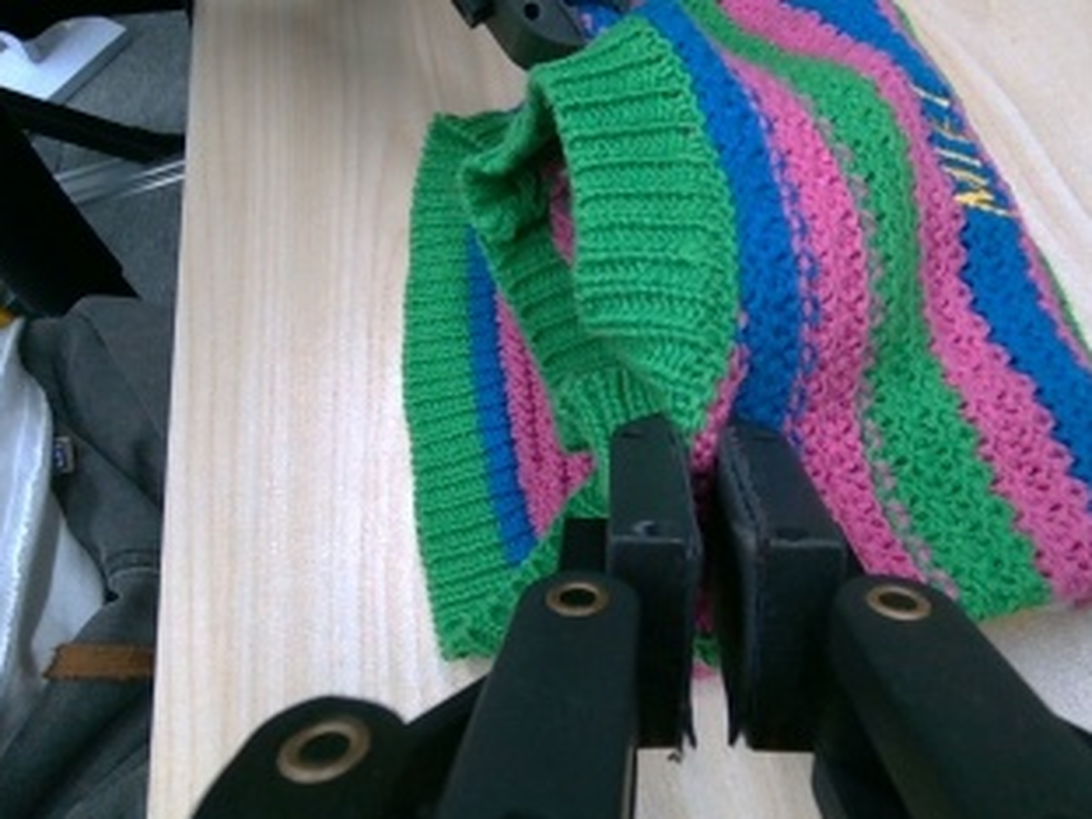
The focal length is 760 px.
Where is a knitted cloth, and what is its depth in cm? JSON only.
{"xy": [722, 243], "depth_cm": 9.8}
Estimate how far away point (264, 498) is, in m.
0.179
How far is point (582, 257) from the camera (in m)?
0.109
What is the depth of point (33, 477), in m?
0.277
